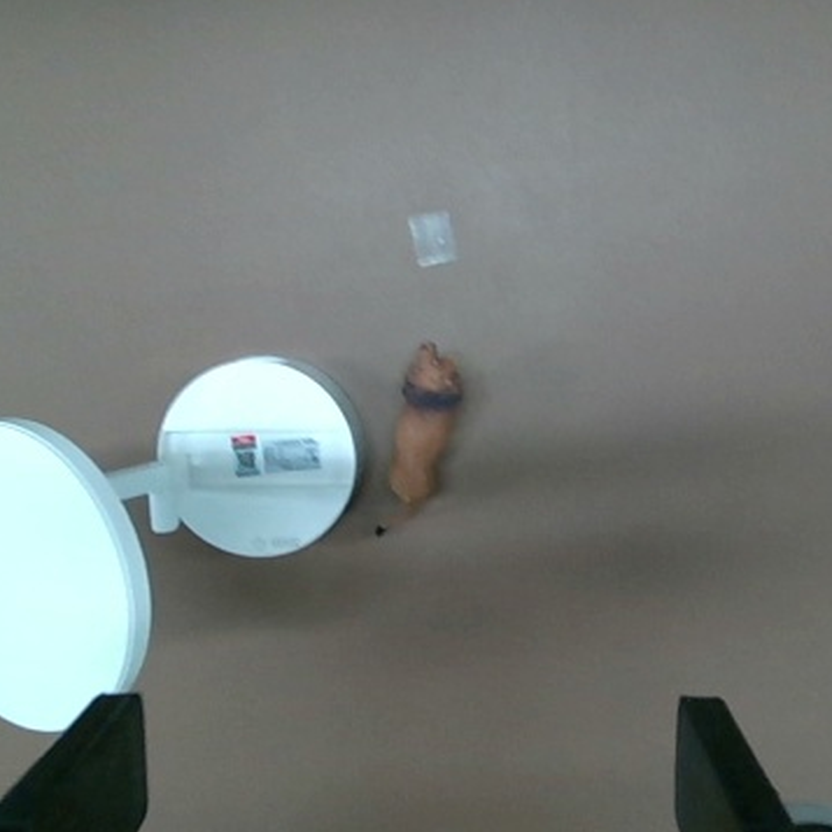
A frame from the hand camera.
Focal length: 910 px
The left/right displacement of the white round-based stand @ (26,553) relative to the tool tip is 15 centimetres to the left.
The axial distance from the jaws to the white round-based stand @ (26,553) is 16 centimetres.
